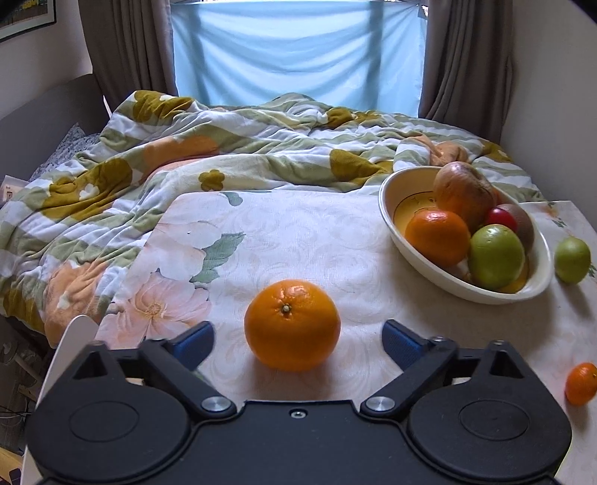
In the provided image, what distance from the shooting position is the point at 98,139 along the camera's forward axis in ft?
2.359

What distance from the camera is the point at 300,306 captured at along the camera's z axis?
0.491 feet

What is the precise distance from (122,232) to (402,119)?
1.086 metres

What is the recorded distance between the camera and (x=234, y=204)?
29.2 centimetres

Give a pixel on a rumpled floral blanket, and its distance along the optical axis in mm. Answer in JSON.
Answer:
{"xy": [186, 149], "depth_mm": 705}

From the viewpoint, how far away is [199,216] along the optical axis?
280mm

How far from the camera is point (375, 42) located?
100.4 cm

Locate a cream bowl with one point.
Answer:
[388, 209]

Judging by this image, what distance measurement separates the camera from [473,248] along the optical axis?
0.615 ft

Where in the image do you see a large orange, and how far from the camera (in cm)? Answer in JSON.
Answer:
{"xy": [293, 325], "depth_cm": 14.4}

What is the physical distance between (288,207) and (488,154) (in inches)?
38.39

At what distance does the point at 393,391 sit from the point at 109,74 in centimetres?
163.1

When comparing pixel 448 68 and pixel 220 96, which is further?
pixel 220 96

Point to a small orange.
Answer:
(581, 383)

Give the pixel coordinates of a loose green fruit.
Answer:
[571,259]

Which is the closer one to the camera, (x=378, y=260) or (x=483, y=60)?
(x=378, y=260)

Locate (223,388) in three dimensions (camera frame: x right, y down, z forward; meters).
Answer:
(-0.047, 0.081, 0.158)

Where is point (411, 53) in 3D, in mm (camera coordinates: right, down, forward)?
(567, -1037, 1023)

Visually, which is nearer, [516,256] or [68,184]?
[516,256]

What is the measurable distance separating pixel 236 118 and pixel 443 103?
3.225 ft

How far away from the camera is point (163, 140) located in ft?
2.269

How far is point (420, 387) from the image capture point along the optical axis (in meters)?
0.067
